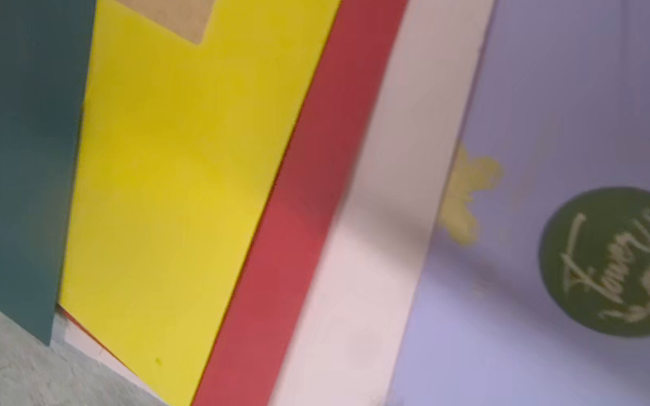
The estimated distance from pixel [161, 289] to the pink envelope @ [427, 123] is 0.095 meters.
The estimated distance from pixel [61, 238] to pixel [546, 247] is 0.152 meters.
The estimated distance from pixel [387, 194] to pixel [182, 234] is 0.065 meters.
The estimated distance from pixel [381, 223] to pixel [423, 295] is 0.019 meters.
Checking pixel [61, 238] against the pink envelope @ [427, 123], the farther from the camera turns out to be pixel [61, 238].
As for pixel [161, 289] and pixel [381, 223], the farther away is pixel [161, 289].
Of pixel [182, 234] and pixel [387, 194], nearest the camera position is pixel [387, 194].
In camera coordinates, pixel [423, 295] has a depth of 0.145 meters.
